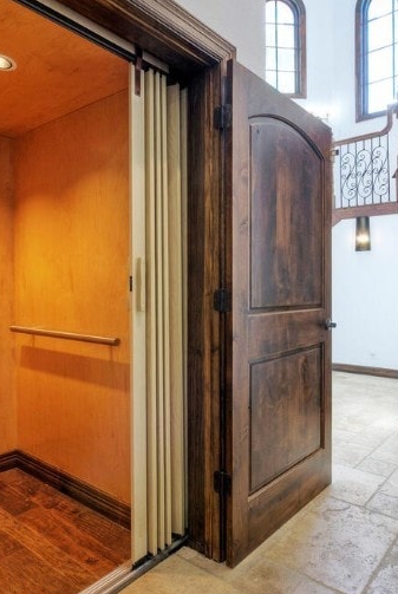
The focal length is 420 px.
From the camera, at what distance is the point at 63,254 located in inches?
103

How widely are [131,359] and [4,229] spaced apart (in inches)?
68.5

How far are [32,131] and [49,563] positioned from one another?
2.47 m

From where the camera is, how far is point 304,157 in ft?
7.08

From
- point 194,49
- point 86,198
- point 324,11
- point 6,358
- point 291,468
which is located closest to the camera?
point 194,49

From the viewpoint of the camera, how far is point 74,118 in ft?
8.25

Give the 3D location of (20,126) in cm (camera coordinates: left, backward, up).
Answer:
(111, -278, 107)

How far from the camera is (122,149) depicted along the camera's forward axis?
88.1 inches

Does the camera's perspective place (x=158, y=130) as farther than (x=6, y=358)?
No

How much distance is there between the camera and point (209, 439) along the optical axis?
1.79m

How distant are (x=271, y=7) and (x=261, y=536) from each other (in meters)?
7.78

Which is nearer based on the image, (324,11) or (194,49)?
(194,49)

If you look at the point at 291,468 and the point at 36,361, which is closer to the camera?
the point at 291,468

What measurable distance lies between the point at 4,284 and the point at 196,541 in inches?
82.4

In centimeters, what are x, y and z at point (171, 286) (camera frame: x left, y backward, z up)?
(12, -191, 5)

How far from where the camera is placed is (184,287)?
6.21 feet

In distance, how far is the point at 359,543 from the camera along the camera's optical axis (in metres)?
1.84

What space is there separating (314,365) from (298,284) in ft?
1.59

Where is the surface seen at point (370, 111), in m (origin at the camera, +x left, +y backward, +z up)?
(-2.56, -6.10, 2.75)

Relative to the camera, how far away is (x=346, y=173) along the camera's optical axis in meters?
6.05

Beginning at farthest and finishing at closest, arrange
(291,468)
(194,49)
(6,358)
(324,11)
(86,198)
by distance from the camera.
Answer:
(324,11) > (6,358) > (86,198) > (291,468) > (194,49)

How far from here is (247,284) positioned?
5.87 feet

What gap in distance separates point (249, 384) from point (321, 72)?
21.0 ft
